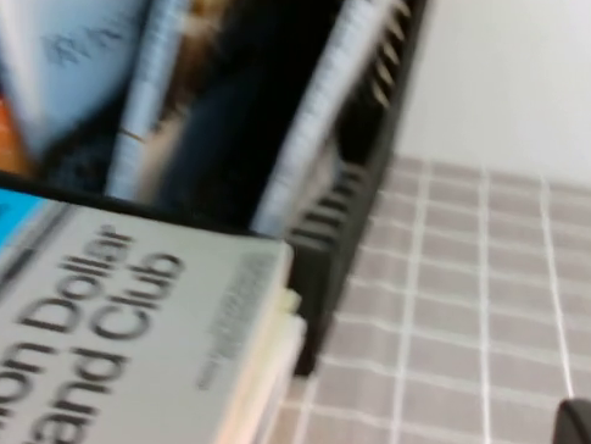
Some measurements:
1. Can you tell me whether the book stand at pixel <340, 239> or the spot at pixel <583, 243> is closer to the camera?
book stand at pixel <340, 239>
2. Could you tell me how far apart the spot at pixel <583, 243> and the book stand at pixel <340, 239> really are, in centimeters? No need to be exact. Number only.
27
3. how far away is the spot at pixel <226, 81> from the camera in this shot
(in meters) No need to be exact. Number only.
0.48
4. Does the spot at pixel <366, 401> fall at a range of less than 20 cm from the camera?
No
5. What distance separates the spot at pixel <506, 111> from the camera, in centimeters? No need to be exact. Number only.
58
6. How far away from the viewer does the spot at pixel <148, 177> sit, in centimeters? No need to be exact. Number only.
43
